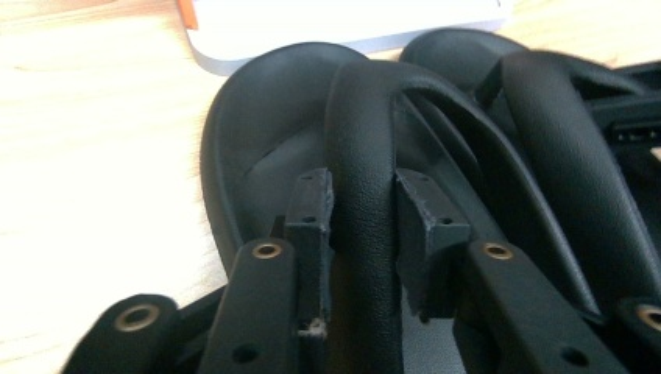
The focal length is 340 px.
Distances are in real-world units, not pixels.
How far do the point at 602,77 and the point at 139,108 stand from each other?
231 mm

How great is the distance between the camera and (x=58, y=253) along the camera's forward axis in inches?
5.52

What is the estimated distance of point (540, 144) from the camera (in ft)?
0.400

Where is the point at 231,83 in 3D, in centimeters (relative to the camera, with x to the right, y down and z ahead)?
(-5.1, -5.4, 17.4)

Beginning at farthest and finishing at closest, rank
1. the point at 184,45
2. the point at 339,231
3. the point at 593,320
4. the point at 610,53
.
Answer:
the point at 610,53, the point at 184,45, the point at 339,231, the point at 593,320

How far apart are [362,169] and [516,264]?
44 millimetres

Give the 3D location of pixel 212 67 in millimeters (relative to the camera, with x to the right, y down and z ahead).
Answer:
(-69, -70, 198)

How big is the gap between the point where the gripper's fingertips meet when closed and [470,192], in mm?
64

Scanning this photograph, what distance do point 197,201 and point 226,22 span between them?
0.122m

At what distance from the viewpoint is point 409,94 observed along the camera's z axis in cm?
13.5

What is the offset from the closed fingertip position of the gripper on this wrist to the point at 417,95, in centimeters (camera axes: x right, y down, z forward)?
(2.6, -4.5, 2.6)

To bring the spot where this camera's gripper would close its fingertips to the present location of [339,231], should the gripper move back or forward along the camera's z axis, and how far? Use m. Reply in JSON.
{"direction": "back", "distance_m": 0.020}

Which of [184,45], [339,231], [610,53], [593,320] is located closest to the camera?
[593,320]

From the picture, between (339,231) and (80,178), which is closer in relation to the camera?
(339,231)

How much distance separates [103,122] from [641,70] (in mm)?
269

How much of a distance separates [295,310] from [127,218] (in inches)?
5.02

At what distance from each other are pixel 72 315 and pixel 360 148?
128mm

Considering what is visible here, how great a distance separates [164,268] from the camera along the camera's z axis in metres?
0.143

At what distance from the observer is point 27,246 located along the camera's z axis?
0.140m

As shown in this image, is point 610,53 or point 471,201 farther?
point 610,53

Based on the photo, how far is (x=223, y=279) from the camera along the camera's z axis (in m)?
0.144

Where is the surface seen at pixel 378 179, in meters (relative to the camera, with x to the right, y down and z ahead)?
(0.013, -0.002, 0.094)

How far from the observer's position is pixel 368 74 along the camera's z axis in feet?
0.392

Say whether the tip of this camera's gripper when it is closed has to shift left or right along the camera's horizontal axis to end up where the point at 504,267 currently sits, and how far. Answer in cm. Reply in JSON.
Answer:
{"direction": "right", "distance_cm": 2.4}

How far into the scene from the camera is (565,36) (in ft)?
0.884

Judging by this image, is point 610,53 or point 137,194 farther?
point 610,53

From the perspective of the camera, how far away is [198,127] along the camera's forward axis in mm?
182
